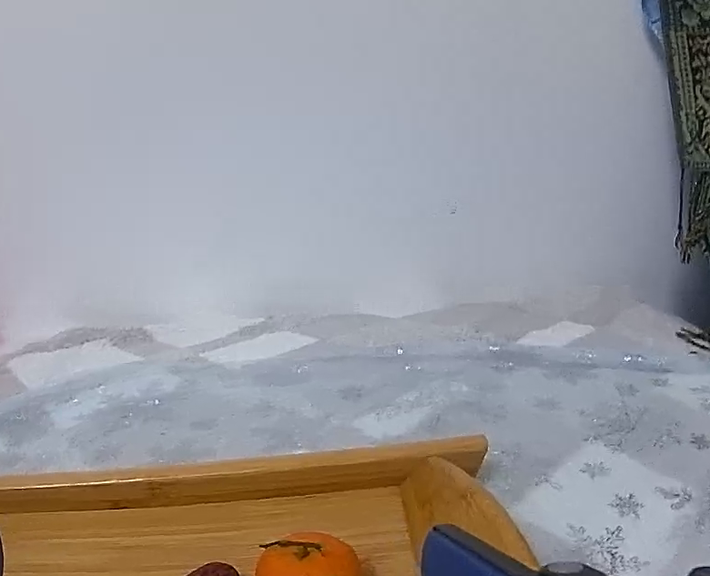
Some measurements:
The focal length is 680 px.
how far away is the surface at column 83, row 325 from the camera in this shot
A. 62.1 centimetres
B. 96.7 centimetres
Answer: A
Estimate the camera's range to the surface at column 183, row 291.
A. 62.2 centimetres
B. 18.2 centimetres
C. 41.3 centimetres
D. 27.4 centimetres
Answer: A
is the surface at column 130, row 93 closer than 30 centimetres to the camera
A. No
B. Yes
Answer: A
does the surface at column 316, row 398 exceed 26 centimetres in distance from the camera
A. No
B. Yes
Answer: B
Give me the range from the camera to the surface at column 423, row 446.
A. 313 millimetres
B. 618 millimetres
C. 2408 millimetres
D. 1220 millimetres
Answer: A
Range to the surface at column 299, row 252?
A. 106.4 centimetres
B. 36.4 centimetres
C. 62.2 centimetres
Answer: C
